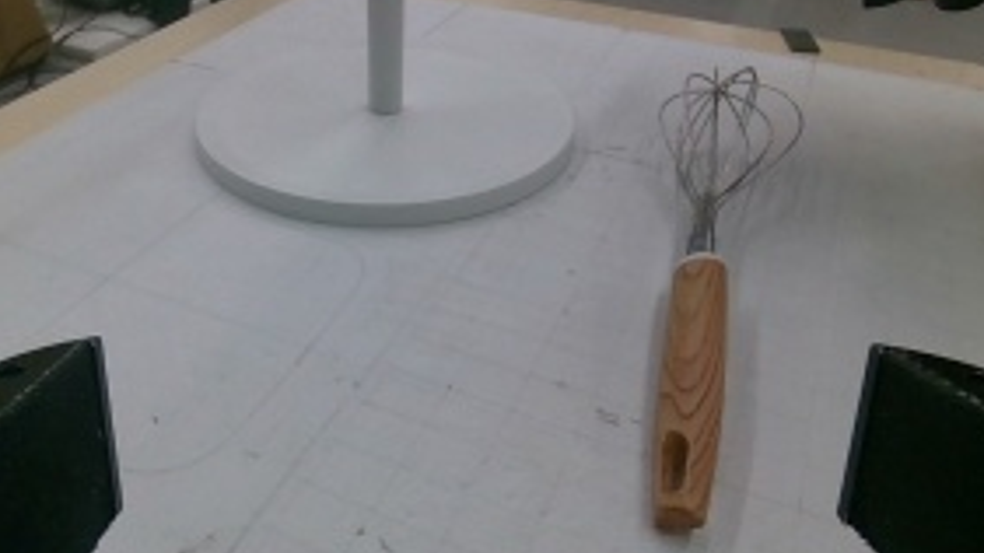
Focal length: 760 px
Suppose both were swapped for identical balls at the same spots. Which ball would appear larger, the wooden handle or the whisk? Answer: the wooden handle
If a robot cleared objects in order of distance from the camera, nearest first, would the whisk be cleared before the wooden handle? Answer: no
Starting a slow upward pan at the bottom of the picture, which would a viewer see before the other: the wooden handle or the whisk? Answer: the wooden handle
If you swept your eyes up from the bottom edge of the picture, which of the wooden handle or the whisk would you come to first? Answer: the wooden handle
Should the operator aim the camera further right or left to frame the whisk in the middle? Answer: right
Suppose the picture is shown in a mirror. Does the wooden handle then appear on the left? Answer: yes
